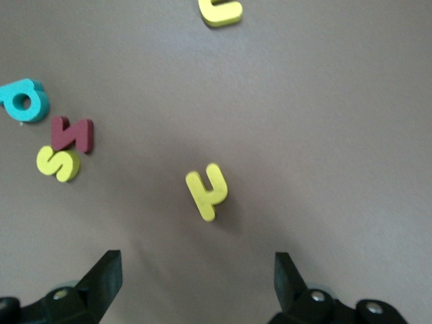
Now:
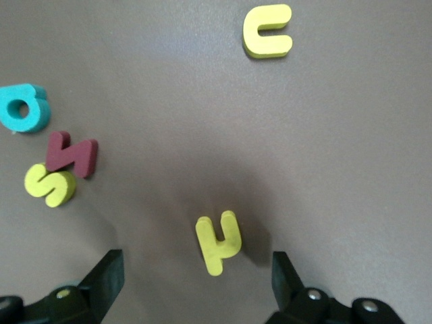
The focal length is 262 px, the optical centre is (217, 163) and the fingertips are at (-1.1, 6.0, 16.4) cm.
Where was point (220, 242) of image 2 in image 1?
[209, 191]
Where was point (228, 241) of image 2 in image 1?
[216, 189]
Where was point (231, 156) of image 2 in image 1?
[208, 115]
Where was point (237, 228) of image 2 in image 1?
[221, 176]
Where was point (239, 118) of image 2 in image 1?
[208, 81]
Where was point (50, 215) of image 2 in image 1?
[62, 190]
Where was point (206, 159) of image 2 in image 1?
[186, 121]
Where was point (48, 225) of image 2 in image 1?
[62, 200]
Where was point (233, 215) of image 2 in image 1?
[217, 166]
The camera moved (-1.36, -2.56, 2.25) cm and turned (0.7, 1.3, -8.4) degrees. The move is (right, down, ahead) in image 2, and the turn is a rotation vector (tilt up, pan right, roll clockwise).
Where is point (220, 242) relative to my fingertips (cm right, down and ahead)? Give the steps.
Same point in image 1: (209, 191)
Lens distortion: small
Corrected for the turn = (209, 191) rotated by (-0.7, -1.3, 8.4) degrees = (199, 192)
Shift in y = 192 − 242 = -50 px
Pixels from centre = 192 − 163 = 29 px
Depth = (focal length × move down − pixels from centre × move ahead) ÷ shift = (262 × (-2.56) − 29 × 2.25) ÷ (-50) = (-670.72 − 65.25) ÷ (-50) = -735.97 ÷ (-50) = 14.7 cm
Right of the camera = (x − centre x) × depth ÷ focal length = (220 − 217) × 14.7 ÷ 262 = 0.2 cm
Down from the camera = (y − centre y) × depth ÷ focal length = (242 − 163) × 14.7 ÷ 262 = 4.4 cm
Offset = (right, down, depth) − fingertips = (0.2, 4.4, 14.7) − (-1.1, 6.0, 16.4) = (1.3, -1.6, -1.7) cm
Would the fingertips close on that exact spot? maybe
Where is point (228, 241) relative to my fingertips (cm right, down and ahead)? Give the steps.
Same point in image 1: (216, 189)
Lens distortion: small
Corrected for the turn = (216, 189) rotated by (-0.7, -1.3, 8.4) degrees = (206, 191)
Shift in y = 191 − 241 = -50 px
Pixels from centre = 191 − 163 = 28 px
Depth = (focal length × move down − pixels from centre × move ahead) ÷ shift = (262 × (-2.56) − 28 × 2.25) ÷ (-50) = (-670.72 − 63) ÷ (-50) = -733.72 ÷ (-50) = 14.7 cm
Right of the camera = (x − centre x) × depth ÷ focal length = (228 − 217) × 14.7 ÷ 262 = 0.6 cm
Down from the camera = (y − centre y) × depth ÷ focal length = (241 − 163) × 14.7 ÷ 262 = 4.4 cm
Offset = (right, down, depth) − fingertips = (0.6, 4.4, 14.7) − (-1.1, 6.0, 16.4) = (1.7, -1.6, -1.7) cm
Would the fingertips close on that exact spot? maybe
